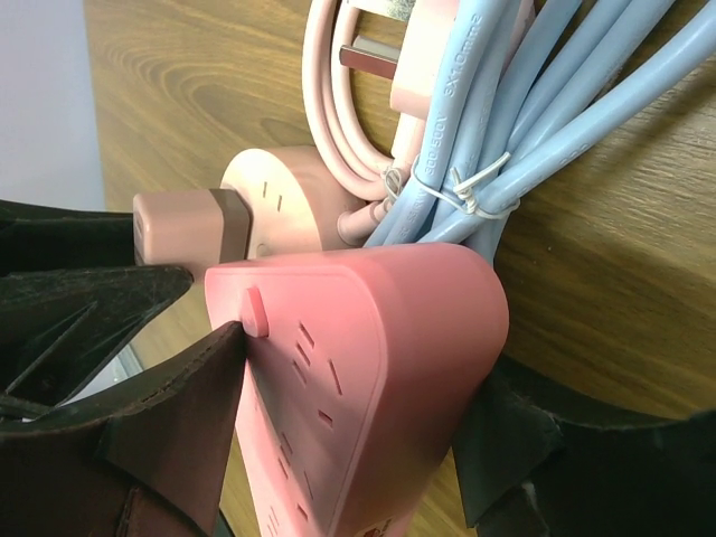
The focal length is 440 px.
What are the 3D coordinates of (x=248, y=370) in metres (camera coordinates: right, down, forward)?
(-0.039, 0.035, 0.154)

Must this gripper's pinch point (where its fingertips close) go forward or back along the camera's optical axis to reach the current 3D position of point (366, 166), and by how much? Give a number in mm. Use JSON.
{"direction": "forward", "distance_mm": 24}

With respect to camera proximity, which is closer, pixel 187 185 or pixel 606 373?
pixel 606 373

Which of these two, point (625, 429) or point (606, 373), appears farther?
point (606, 373)

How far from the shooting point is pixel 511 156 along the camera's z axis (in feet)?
0.37

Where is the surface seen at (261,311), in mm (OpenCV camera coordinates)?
(-28, 11, 125)

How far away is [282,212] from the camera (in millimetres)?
189

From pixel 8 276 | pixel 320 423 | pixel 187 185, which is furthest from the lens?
pixel 187 185

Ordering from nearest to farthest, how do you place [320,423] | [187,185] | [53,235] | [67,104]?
[320,423]
[53,235]
[187,185]
[67,104]

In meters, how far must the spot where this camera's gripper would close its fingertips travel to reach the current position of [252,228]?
0.09

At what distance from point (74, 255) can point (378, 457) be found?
6.93 inches

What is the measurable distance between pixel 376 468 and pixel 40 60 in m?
0.65

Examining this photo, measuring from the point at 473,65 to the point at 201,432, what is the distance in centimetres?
10.6

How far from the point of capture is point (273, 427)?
0.14 meters

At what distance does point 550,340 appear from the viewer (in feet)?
0.45

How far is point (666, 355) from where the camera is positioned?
112mm

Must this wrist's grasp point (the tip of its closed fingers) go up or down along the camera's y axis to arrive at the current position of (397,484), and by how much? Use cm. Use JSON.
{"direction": "down", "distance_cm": 3.4}

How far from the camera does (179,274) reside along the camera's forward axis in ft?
0.65

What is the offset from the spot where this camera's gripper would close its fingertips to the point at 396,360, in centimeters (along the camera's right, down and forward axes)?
(1.2, -0.3, -6.9)

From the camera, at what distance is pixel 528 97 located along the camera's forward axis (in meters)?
0.11

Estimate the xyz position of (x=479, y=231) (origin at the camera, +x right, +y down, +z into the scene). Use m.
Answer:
(0.032, -0.011, 0.119)

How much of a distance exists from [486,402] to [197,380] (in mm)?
64

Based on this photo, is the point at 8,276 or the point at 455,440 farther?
the point at 8,276

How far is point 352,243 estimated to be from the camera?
17.9 cm

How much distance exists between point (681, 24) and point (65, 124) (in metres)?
0.68

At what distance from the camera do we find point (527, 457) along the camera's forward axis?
7.1cm

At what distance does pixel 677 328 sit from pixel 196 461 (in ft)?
0.40
